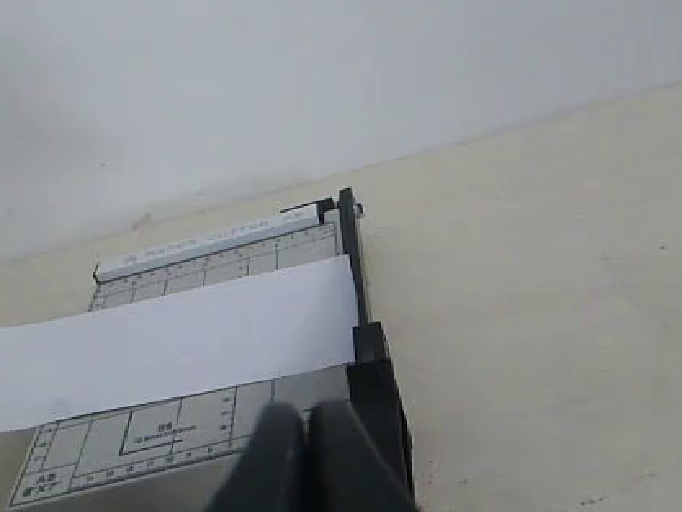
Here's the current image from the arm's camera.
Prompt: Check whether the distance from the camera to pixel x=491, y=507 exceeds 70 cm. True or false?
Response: false

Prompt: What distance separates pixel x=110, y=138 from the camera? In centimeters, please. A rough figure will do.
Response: 66

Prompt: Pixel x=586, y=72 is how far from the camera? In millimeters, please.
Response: 647

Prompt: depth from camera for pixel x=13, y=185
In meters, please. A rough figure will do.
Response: 0.68

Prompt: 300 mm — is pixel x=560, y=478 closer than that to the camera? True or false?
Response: false

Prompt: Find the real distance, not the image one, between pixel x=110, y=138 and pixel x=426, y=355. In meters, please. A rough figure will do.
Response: 0.35

